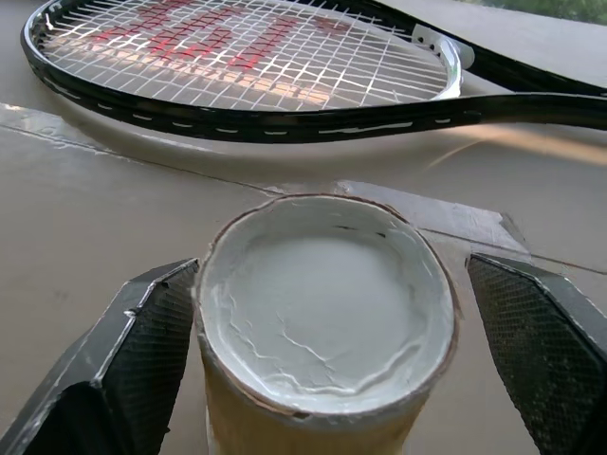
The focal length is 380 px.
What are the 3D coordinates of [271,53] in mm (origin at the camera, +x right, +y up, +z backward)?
(-23, 144, -303)

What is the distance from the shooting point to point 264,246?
8.7cm

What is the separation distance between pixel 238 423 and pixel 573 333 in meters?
0.062

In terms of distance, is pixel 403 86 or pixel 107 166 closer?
pixel 107 166

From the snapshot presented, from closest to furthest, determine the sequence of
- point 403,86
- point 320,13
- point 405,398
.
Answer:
point 405,398, point 403,86, point 320,13

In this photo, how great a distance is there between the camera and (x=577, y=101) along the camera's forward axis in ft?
0.808

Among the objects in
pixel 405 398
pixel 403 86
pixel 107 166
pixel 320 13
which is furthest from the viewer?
pixel 320 13

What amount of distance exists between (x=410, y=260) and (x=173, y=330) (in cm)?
5.4

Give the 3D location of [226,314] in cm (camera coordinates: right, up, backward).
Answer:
(-1.5, -1.8, -7.7)

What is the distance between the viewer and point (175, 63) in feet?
0.937

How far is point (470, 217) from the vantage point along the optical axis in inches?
7.98

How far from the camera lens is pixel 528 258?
18.4cm

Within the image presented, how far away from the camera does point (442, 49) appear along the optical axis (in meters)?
0.307

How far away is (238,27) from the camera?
33.5cm

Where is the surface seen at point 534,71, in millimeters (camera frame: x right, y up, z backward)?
(180, 121, -282)

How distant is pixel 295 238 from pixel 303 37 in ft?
0.959

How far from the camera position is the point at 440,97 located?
261 millimetres

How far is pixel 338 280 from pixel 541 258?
152 mm

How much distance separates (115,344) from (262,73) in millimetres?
257

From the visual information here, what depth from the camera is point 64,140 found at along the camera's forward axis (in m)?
0.226

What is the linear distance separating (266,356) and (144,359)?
0.87 inches

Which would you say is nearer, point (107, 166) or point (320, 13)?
point (107, 166)
